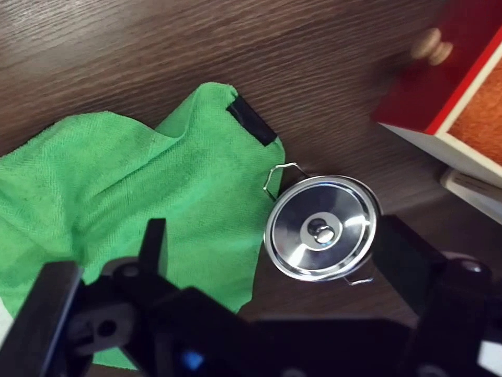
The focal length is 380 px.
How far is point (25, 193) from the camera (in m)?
0.320
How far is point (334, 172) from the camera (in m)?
0.352
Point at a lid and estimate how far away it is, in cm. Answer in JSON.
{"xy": [291, 230], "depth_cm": 34.1}
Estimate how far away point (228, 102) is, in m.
0.322
